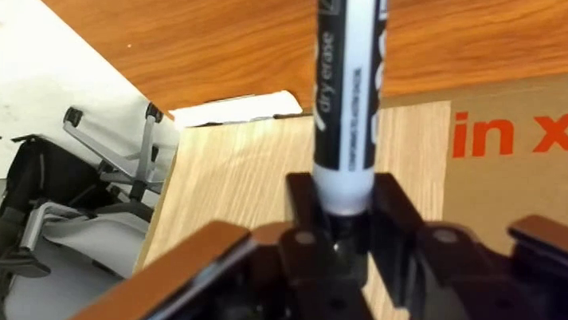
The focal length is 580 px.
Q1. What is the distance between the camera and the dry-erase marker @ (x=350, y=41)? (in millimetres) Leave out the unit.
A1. 137

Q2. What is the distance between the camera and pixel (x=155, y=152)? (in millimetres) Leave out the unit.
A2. 2323

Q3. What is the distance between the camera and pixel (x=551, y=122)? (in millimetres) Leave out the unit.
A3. 328

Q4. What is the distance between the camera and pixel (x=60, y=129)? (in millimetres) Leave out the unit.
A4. 2343

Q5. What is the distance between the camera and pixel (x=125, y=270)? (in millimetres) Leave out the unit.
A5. 1992

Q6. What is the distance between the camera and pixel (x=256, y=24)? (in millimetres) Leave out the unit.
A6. 355

